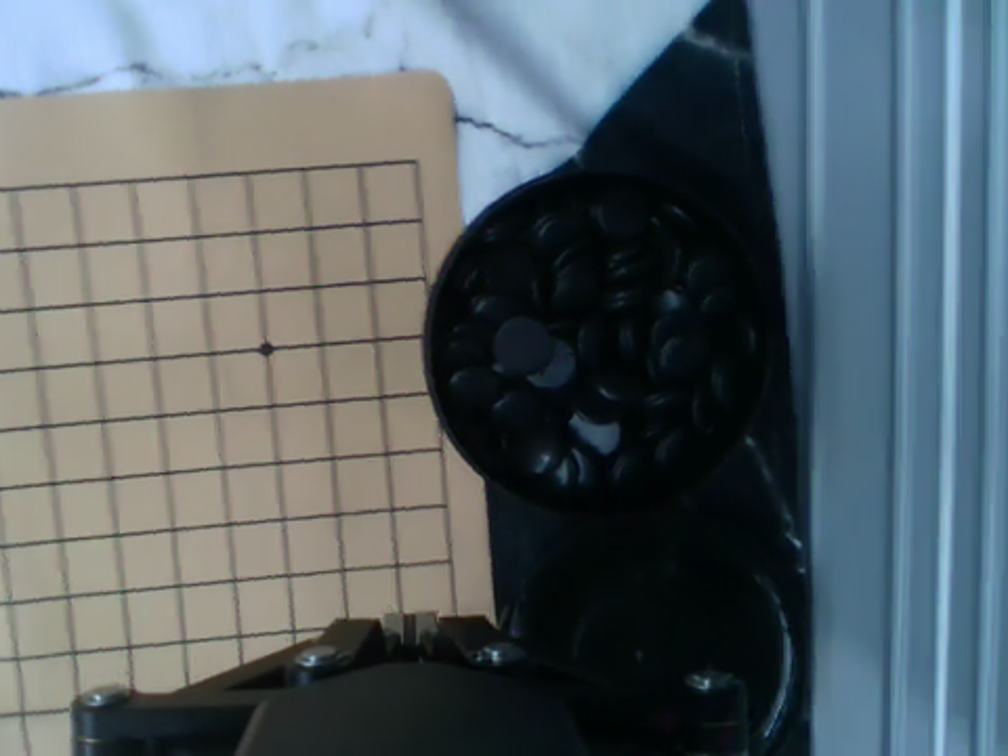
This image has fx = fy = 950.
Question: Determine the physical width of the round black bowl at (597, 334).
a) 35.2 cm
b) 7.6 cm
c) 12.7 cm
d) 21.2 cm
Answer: c

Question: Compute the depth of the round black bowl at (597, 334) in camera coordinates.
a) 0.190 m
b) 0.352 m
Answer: b

